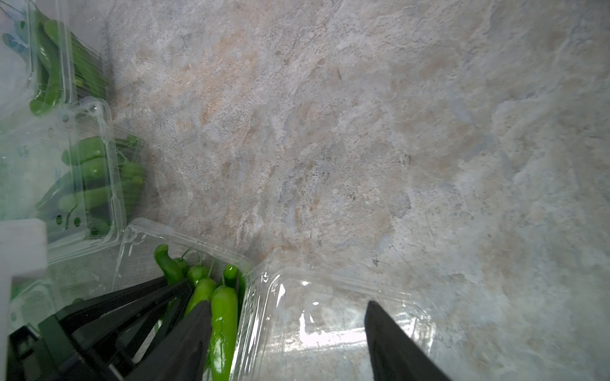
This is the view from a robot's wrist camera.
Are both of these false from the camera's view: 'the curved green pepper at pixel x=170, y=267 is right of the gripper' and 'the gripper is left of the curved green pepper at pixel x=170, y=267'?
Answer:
Yes
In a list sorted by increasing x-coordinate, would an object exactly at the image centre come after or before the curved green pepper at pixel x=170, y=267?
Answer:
After
